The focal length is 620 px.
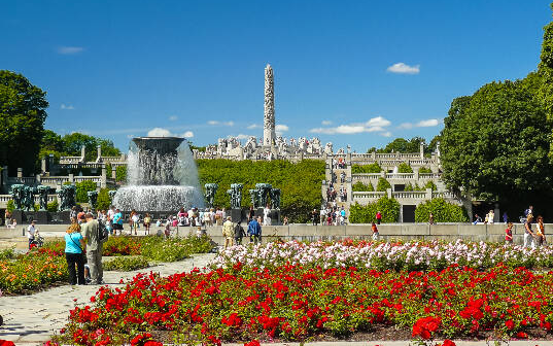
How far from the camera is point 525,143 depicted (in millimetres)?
39819

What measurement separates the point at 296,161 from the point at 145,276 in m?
58.0

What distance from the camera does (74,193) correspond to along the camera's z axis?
37.1 m

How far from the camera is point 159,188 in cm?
3875

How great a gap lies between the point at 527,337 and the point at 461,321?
967mm

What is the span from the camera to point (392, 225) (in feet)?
91.4

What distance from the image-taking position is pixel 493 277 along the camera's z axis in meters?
11.3

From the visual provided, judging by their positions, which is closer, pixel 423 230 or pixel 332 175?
pixel 423 230

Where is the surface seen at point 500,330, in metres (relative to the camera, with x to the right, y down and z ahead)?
(3.05, 2.13, 8.46)

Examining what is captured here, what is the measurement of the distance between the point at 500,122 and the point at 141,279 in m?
35.3

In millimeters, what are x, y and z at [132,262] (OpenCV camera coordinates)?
(-4122, 2546, 17850)

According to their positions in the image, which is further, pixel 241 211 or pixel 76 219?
pixel 241 211

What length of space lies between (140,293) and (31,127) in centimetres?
5811

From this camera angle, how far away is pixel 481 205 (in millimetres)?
46146

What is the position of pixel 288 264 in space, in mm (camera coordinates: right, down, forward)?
(280, 2062, 14105)

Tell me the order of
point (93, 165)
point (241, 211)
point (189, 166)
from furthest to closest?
1. point (93, 165)
2. point (189, 166)
3. point (241, 211)

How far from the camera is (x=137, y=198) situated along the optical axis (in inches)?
1521

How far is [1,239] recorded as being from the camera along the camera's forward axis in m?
28.0

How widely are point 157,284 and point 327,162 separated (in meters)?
57.0

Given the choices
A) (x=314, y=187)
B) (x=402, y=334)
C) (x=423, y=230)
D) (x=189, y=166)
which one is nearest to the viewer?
(x=402, y=334)

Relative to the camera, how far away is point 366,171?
6833 centimetres

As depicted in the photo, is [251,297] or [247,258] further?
[247,258]

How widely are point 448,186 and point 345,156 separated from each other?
30242 mm
